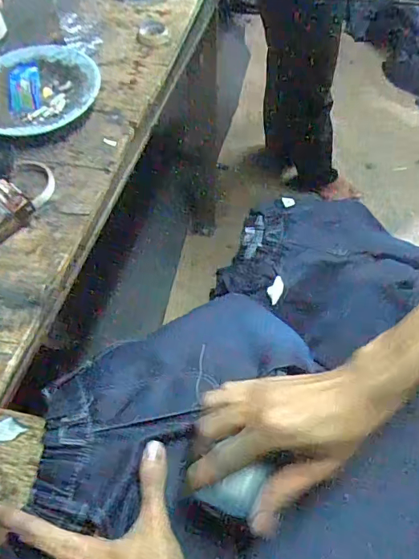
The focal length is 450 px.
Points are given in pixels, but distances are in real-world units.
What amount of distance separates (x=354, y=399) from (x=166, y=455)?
0.16 metres

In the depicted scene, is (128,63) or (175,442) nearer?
(175,442)

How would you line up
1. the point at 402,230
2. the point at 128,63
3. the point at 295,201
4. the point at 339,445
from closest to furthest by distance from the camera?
1. the point at 339,445
2. the point at 128,63
3. the point at 295,201
4. the point at 402,230

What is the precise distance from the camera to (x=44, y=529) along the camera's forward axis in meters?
0.33

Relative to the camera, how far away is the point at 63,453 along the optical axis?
0.37m

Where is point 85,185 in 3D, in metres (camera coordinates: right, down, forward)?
(-0.166, -0.122, 0.616)

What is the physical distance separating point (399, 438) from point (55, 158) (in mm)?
545

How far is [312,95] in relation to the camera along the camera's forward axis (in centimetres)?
151.8

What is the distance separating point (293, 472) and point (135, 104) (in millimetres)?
579

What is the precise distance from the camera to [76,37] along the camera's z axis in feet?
2.49

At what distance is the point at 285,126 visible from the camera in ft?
5.40

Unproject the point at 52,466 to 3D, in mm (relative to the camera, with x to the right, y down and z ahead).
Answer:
(-134, 160, 366)

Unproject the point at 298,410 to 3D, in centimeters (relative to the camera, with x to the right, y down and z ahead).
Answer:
(6.4, 9.5, 31.4)

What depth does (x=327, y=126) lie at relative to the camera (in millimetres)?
1671

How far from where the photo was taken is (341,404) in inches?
12.50

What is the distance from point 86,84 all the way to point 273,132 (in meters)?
1.08

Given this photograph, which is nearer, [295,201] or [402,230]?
[295,201]

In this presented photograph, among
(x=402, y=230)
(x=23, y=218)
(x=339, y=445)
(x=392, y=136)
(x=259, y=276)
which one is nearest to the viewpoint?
(x=339, y=445)

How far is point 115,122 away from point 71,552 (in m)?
0.56

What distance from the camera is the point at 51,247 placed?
0.55 m

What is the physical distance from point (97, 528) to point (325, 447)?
0.613 feet

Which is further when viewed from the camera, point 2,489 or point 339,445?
point 2,489

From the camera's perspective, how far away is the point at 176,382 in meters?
0.42
